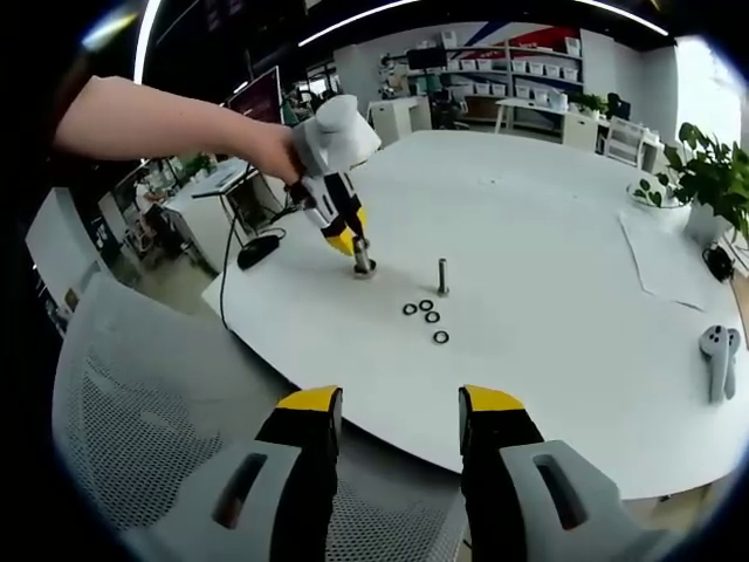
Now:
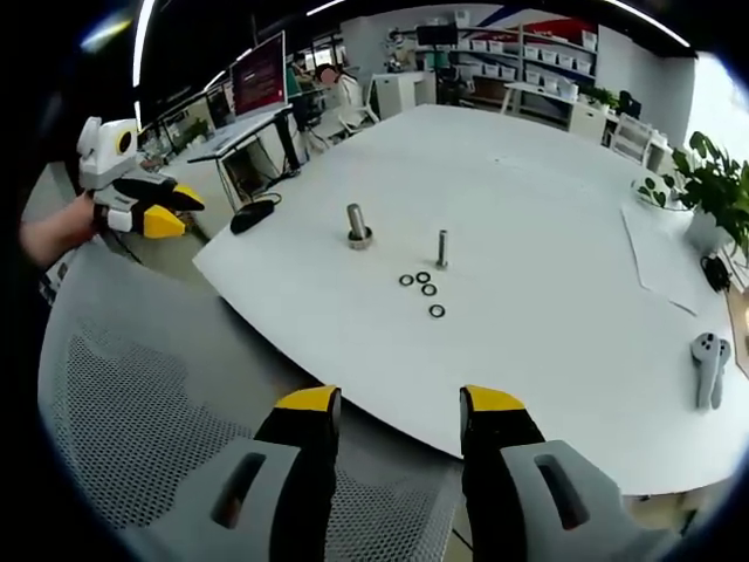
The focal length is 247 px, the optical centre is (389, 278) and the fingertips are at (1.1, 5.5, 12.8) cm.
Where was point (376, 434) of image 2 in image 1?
[382, 456]
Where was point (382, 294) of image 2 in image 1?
[386, 323]
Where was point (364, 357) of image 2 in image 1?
[370, 384]
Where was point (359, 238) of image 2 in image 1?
[364, 271]
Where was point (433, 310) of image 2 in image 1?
[437, 337]
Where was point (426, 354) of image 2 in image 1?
[431, 378]
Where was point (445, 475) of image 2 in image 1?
[453, 496]
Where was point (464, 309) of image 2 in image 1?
[467, 331]
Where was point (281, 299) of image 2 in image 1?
[290, 332]
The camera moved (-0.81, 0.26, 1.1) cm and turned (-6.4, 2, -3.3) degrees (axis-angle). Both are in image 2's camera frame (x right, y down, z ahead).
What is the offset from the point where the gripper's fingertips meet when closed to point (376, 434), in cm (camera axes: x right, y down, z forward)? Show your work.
In image 1: (382, 456)
Lens distortion: too large to triangulate
Estimated depth ≈ 20.8 cm
Right of the camera ≈ -1.3 cm
Down from the camera ≈ 15.4 cm
From the fingertips = (right, down, depth) − fingertips = (-1.3, 15.4, 20.8) − (1.1, 5.5, 12.8) = (-2.4, 9.9, 8.0) cm
Between the fingers? no
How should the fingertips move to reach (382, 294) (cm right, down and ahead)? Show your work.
In image 1: (386, 323)
Lens distortion: small
Without the rotation = (386, 323) rotated by (6.4, -2, 3.3) degrees = (376, 295)
Disparity in x = 376 − 382 = -6 px, too small to triangulate
Estimated depth ≈ 31.1 cm
Right of the camera = (x − centre x) × depth / focal length = (382 − 389) × 31.1 / 247 = -0.9 cm
Down from the camera = (y − centre y) × depth / focal length = (294 − 278) × 31.1 / 247 = 2.0 cm
From the fingertips = (right, down, depth) − fingertips = (-0.9, 2.0, 31.1) − (1.1, 5.5, 12.8) = (-2.0, -3.5, 18.3) cm
Between the fingers? no
